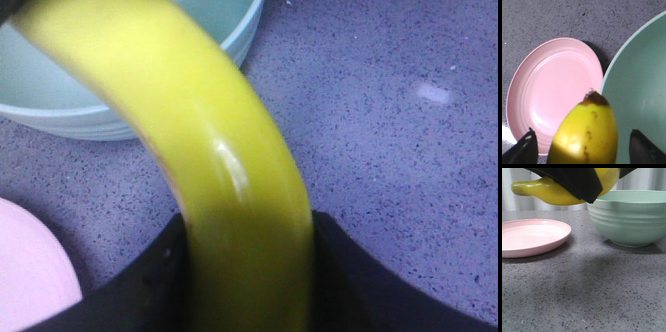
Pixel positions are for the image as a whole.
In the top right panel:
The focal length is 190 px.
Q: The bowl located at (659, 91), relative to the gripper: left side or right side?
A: Right.
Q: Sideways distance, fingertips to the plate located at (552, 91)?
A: Left 4.7 centimetres.
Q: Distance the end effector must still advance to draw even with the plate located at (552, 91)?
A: 21.8 centimetres.
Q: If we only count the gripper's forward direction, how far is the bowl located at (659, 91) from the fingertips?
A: 11.5 centimetres.
